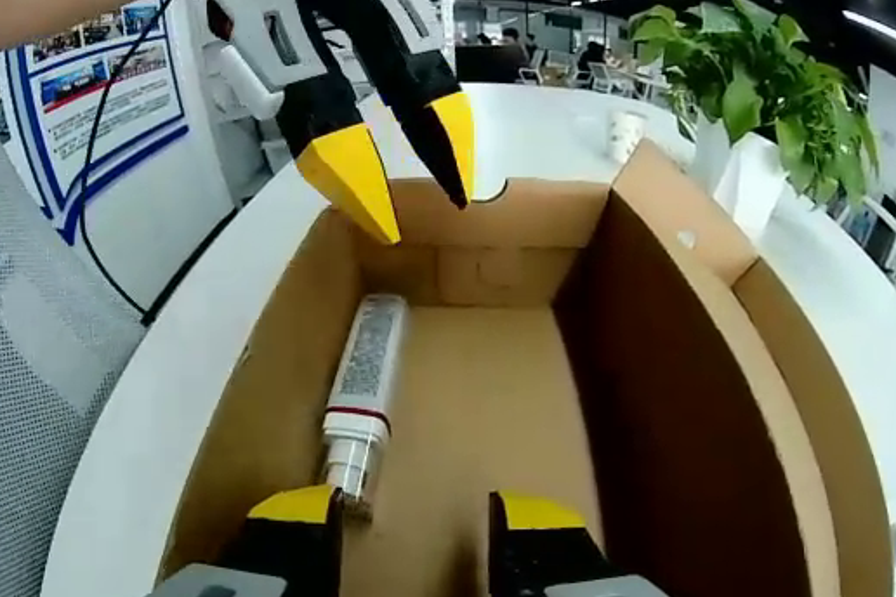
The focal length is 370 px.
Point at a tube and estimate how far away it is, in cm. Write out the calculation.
Location: (356, 417)
Endpoints: (331, 399), (389, 408)
Size in pixels = √((389 - 331)² + (408 - 399)²) = 59 px
Physical size ≈ 2.7 cm
Depth = focal length · physical size / size in pixels = 370 · 2.7 / 59 = 16.9 cm
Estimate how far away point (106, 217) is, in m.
1.128
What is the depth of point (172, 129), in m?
1.442
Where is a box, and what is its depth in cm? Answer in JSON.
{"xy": [612, 361], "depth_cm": 17.4}
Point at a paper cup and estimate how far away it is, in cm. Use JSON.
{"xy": [627, 124], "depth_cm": 42.5}
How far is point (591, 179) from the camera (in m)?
0.407
